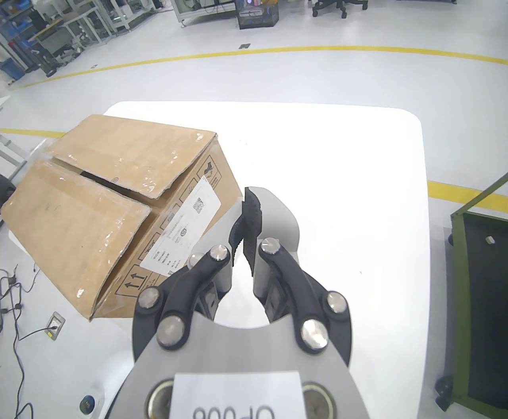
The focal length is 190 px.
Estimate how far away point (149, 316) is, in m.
0.06
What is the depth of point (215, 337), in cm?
5.7
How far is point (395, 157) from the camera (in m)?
0.35
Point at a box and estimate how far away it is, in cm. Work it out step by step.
Location: (89, 210)
Opposite edges: (48, 277), (185, 127)
Size in the image = sqrt((185 - 48)^2 + (277 - 127)^2) = 203 px
Real size ≈ 24.1 cm
Distance from the camera = focal length * real size / size in the image = 190 * 24.1 / 203 = 22.6 cm
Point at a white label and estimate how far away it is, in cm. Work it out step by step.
Location: (170, 252)
Opposite edges: (156, 272), (214, 190)
Size in the image = sqrt((214 - 156)^2 + (272 - 190)^2) = 100 px
Real size ≈ 13.0 cm
Distance from the camera = focal length * real size / size in the image = 190 * 13.0 / 100 = 24.7 cm
